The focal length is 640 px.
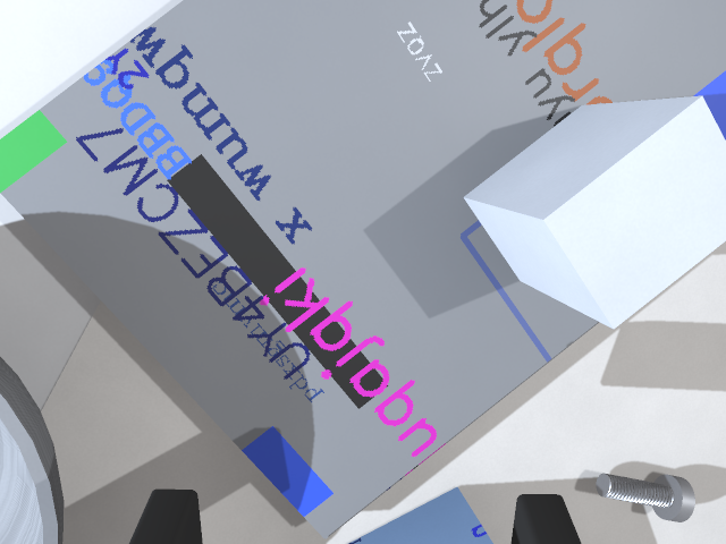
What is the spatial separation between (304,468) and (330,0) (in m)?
0.13

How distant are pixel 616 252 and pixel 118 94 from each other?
12.2 cm

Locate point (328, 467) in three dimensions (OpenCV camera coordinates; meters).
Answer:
(-0.010, 0.057, 0.188)

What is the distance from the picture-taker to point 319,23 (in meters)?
0.16

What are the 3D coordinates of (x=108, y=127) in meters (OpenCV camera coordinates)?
(-0.063, -0.036, 0.158)

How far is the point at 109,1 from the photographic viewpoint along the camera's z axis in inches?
6.52

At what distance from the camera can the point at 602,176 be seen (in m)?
0.13

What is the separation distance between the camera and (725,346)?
22.4cm

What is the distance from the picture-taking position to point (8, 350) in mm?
179

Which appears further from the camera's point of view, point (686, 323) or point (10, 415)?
point (686, 323)

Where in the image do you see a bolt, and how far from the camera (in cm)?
(658, 493), 21.8 cm

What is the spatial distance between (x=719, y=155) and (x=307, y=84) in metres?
0.10

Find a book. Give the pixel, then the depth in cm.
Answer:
[336, 207], 17.3 cm

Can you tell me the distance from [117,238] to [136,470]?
0.07 meters

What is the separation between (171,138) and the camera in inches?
6.35

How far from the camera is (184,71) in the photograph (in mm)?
159

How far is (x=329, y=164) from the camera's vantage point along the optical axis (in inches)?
6.70

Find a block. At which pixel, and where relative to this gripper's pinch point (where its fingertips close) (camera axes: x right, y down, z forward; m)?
[610, 204], offset (0.053, -0.062, 0.015)

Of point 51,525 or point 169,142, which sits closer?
point 51,525
